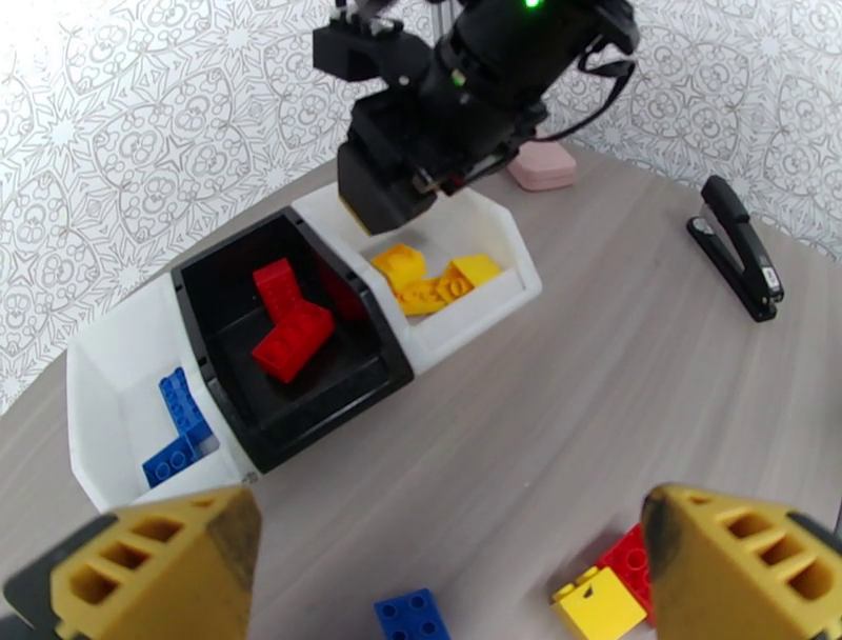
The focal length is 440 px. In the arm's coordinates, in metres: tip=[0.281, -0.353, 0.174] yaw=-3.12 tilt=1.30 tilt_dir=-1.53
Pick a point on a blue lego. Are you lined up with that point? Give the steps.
Blue lego: at (411, 616)
Going straight down, the gripper lands at: (464, 605)
Offset right in the image ≈ -0.028 m
Offset up in the image ≈ -0.009 m
Image right, in the arm's axes = (cos(yaw), sin(yaw)) = (cos(-3.12), sin(-3.12)) = (-1.000, -0.022)
Image up, in the arm's axes = (-sin(yaw), cos(yaw)) = (0.022, -1.000)
Move = offset right × image right + offset up × image up = -0.028 × (-1.000, -0.022) + (-0.009) × (0.022, -1.000) = (0.028, 0.010) m
Goal = tip + move = (0.281, -0.353) + (0.028, 0.010) = (0.309, -0.343) m
Length of the move = √(0.028² + 0.010²) = 0.030 m
Lined up (within 0.02 m)? 0.030 ≥ 0.02, so no
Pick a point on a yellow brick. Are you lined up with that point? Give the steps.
Yellow brick: at (401, 263)
Going straight down, the gripper lands at: (464, 605)
Offset right in the image ≈ -0.043 m
Offset up in the image ≈ 0.253 m
Image right, in the arm's axes = (cos(yaw), sin(yaw)) = (cos(-3.12), sin(-3.12)) = (-1.000, -0.022)
Image up, in the arm's axes = (-sin(yaw), cos(yaw)) = (0.022, -1.000)
Move = offset right × image right + offset up × image up = -0.043 × (-1.000, -0.022) + 0.253 × (0.022, -1.000) = (0.049, -0.252) m
Goal = tip + move = (0.281, -0.353) + (0.049, -0.252) = (0.330, -0.605) m
Length of the move = √(0.049² + (-0.252)²) = 0.257 m
Lined up (within 0.02 m)? 0.257 ≥ 0.02, so no
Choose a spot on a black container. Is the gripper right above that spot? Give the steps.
Black container: at (276, 418)
Going straight down, the gripper lands at: (464, 605)
Offset right in the image ≈ -0.111 m
Offset up in the image ≈ 0.101 m
Image right, in the arm's axes = (cos(yaw), sin(yaw)) = (cos(-3.12), sin(-3.12)) = (-1.000, -0.022)
Image up, in the arm's axes = (-sin(yaw), cos(yaw)) = (0.022, -1.000)
Move = offset right × image right + offset up × image up = -0.111 × (-1.000, -0.022) + 0.101 × (0.022, -1.000) = (0.113, -0.099) m
Goal = tip + move = (0.281, -0.353) + (0.113, -0.099) = (0.394, -0.452) m
Length of the move = √(0.113² + (-0.099)²) = 0.150 m
Lined up (within 0.02 m)? 0.150 ≥ 0.02, so no
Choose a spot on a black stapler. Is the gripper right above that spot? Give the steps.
Black stapler: at (756, 281)
Going straight down, the gripper lands at: (464, 605)
Offset right in the image ≈ 0.273 m
Offset up in the image ≈ 0.211 m
Image right, in the arm's axes = (cos(yaw), sin(yaw)) = (cos(-3.12), sin(-3.12)) = (-1.000, -0.022)
Image up, in the arm's axes = (-sin(yaw), cos(yaw)) = (0.022, -1.000)
Move = offset right × image right + offset up × image up = 0.273 × (-1.000, -0.022) + 0.211 × (0.022, -1.000) = (-0.268, -0.217) m
Goal = tip + move = (0.281, -0.353) + (-0.268, -0.217) = (0.013, -0.570) m
Length of the move = √((-0.268)² + (-0.217)²) = 0.345 m
Lined up (within 0.02 m)? 0.345 ≥ 0.02, so no
